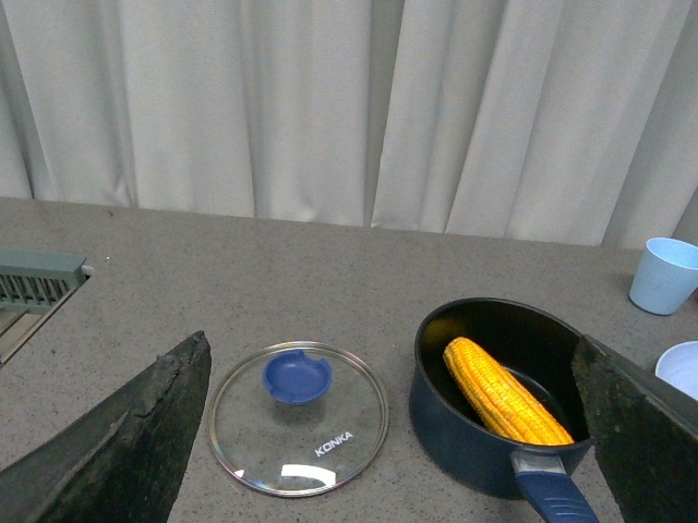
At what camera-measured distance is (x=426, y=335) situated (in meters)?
0.41

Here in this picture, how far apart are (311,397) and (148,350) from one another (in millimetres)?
215

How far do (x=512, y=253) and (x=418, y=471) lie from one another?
1.408ft

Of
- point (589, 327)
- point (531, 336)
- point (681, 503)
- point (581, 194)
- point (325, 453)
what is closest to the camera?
point (681, 503)

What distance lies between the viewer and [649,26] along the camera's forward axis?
54.7 cm

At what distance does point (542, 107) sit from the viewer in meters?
0.62

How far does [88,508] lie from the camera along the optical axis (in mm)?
60

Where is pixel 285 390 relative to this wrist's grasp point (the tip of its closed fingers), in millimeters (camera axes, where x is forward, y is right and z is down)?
(276, -65, 87)

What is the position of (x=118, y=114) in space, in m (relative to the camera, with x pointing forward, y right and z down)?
(0.670, -0.357, -0.239)

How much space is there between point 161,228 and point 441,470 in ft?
1.78

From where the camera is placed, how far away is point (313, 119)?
63.4cm

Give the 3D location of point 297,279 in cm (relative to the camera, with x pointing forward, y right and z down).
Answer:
(59.6, -7.0, 1.5)

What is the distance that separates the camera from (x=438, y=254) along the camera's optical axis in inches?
26.64

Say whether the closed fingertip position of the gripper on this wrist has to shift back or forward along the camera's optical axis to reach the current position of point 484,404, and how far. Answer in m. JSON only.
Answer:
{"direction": "forward", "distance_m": 0.275}

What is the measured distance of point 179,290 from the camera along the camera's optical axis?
1.837 feet

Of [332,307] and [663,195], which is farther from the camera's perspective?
[663,195]

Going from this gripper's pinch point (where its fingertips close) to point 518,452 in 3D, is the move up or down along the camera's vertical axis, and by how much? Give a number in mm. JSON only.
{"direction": "down", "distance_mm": 112}

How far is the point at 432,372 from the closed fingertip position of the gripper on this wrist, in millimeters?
354

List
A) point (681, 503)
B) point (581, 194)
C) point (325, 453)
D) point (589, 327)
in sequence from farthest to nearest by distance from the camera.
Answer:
point (581, 194) > point (589, 327) > point (325, 453) > point (681, 503)

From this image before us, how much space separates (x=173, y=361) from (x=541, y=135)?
26.60 inches

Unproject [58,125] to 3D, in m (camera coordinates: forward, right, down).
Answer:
(0.667, -0.449, -0.221)

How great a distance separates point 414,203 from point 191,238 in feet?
1.16

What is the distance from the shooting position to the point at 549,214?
699mm

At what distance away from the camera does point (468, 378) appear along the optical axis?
40.0 centimetres

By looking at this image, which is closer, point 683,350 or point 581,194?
point 683,350

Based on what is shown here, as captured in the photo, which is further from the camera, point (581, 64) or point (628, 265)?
point (628, 265)

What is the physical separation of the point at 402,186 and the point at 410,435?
39.7cm
